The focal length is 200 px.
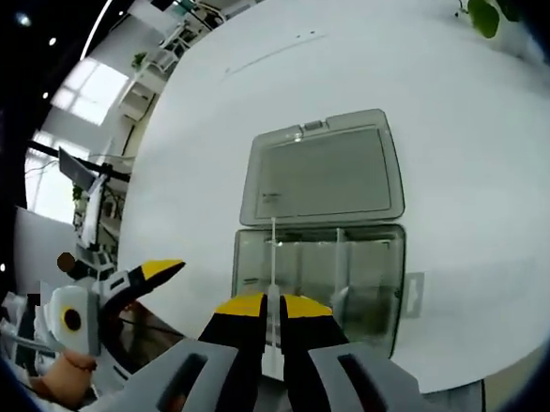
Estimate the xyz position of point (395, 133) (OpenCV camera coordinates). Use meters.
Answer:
(0.134, -0.080, 0.180)

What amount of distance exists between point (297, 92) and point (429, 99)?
19.2 centimetres

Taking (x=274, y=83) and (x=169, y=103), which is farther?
(x=169, y=103)

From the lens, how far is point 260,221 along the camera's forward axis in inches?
8.11

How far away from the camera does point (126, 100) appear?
2948 millimetres

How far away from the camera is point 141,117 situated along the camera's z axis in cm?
349.6

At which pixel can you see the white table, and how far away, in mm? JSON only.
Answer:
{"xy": [207, 118], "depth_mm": 378}

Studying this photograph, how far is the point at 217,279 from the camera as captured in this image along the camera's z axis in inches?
10.27

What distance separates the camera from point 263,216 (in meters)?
0.209

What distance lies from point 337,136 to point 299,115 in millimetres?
83

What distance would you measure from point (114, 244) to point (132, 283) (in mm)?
2829

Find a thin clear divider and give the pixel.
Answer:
(271, 257)

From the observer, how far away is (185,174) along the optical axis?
0.367 m

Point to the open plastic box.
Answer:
[398, 286]

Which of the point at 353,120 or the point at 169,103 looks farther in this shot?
the point at 169,103

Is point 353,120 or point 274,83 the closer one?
point 353,120

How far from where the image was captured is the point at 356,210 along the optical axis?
162 mm

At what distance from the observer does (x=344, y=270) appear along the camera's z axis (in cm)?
18.0

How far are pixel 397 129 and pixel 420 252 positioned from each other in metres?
0.133

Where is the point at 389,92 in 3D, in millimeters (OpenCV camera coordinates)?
(145, -144, 191)
